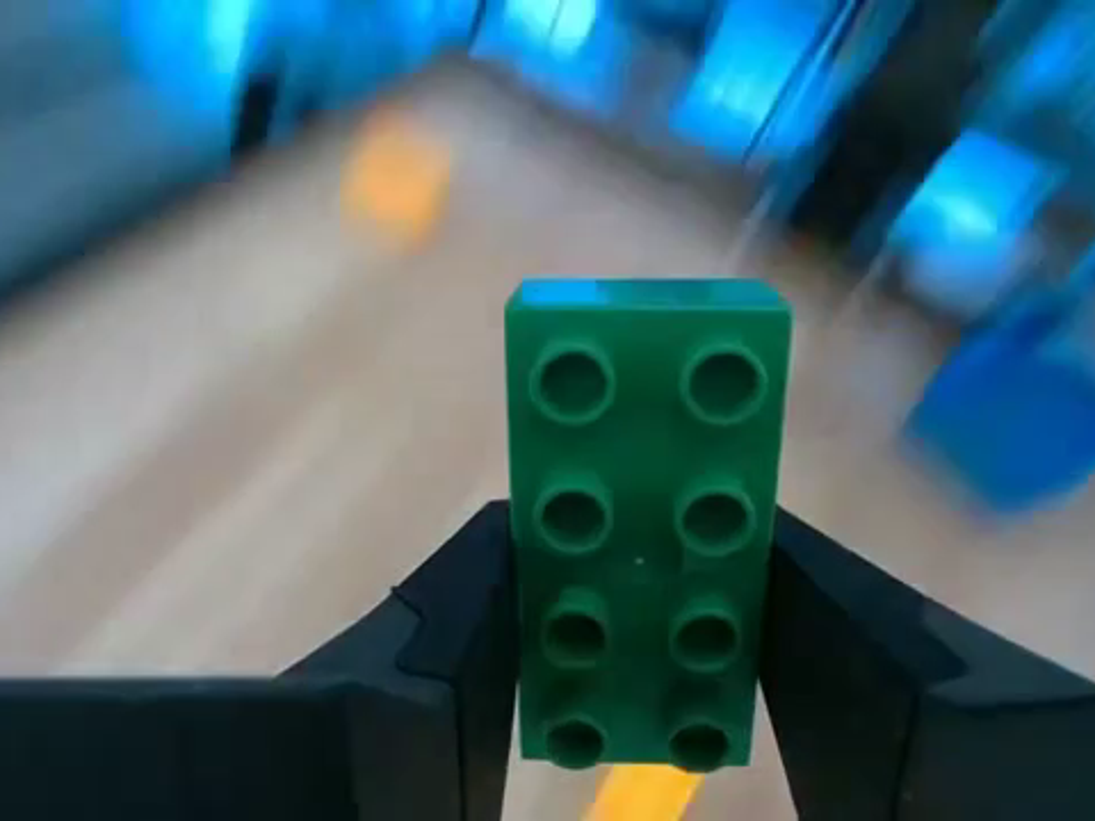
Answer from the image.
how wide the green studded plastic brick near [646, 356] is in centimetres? 3 centimeters.
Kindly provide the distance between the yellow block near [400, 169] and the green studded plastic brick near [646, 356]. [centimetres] 47 centimeters.
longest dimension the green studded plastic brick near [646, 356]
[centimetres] 6 centimeters.
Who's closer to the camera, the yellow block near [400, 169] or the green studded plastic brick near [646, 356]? The green studded plastic brick.
